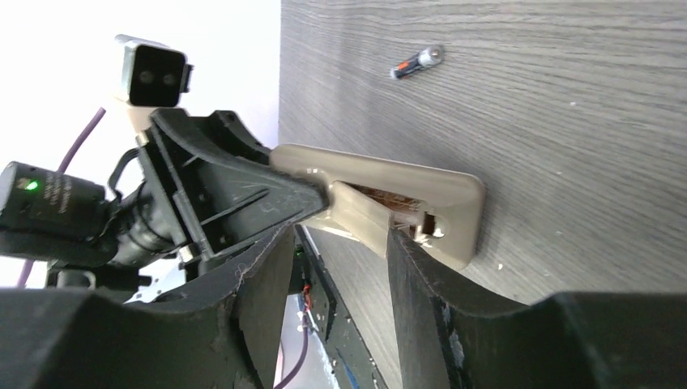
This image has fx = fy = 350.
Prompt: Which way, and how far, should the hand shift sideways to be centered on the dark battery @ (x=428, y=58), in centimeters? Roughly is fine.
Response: The horizontal offset in the image from the tool tip to the dark battery @ (x=428, y=58) is 5 cm right.

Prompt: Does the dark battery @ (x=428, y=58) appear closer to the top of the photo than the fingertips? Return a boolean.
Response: True.

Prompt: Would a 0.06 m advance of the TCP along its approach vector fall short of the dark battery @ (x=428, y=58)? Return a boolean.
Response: true

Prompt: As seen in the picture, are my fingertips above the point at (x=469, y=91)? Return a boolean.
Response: False.

